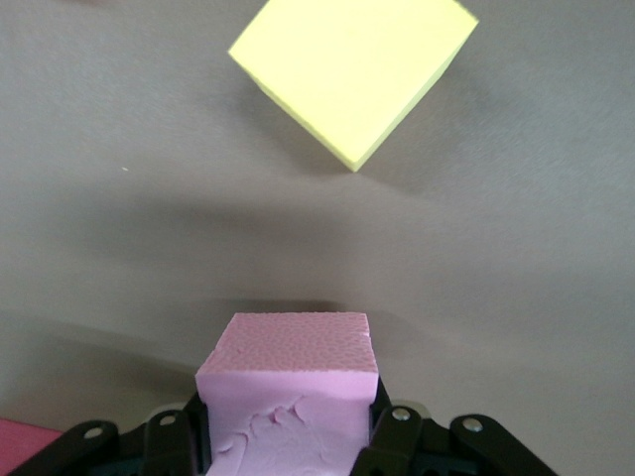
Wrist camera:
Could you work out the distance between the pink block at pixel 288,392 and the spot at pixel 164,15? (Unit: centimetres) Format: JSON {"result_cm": 19.0}
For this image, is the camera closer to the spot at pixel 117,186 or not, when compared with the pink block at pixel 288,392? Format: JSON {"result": false}
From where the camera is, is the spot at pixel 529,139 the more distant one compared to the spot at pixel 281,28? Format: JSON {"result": true}
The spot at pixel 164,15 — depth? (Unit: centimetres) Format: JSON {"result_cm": 19.3}
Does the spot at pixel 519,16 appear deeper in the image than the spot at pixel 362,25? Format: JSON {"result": true}
